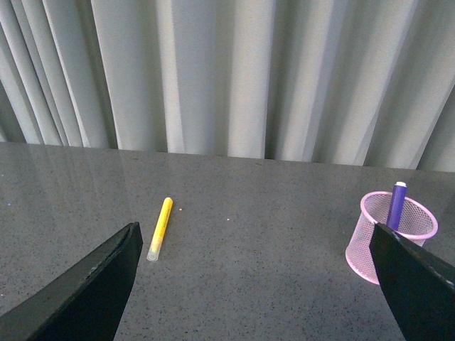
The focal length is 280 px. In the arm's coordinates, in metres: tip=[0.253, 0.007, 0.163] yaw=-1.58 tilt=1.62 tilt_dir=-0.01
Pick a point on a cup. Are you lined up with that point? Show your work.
Cup: pixel (364, 238)
Where the gripper would land if it went straight down: below the image
Offset right in the image ≈ 0.177 m
Offset up in the image ≈ 0.212 m
Image right, in the arm's axes = (cos(yaw), sin(yaw)) = (cos(-1.58), sin(-1.58)) = (-0.009, -1.000)
Image up, in the arm's axes = (-sin(yaw), cos(yaw)) = (1.000, -0.009)
Move = offset right · image right + offset up · image up = 0.177 · (-0.009, -1.000) + 0.212 · (1.000, -0.009) = (0.210, -0.179) m
New position = tip + move = (0.253, 0.007) + (0.210, -0.179) = (0.463, -0.172) m
Length of the move = √(0.210² + (-0.179)²) = 0.276 m
Lined up (within 0.02 m)? 0.276 ≥ 0.02, so no
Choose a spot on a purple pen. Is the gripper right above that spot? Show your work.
Purple pen: pixel (397, 206)
Where the gripper would land if it went straight down: below the image
Offset right in the image ≈ 0.223 m
Offset up in the image ≈ 0.234 m
Image right, in the arm's axes = (cos(yaw), sin(yaw)) = (cos(-1.58), sin(-1.58)) = (-0.009, -1.000)
Image up, in the arm's axes = (-sin(yaw), cos(yaw)) = (1.000, -0.009)
Move = offset right · image right + offset up · image up = 0.223 · (-0.009, -1.000) + 0.234 · (1.000, -0.009) = (0.232, -0.225) m
New position = tip + move = (0.253, 0.007) + (0.232, -0.225) = (0.485, -0.218) m
Length of the move = √(0.232² + (-0.225)²) = 0.323 m
Lined up (within 0.02 m)? 0.323 ≥ 0.02, so no
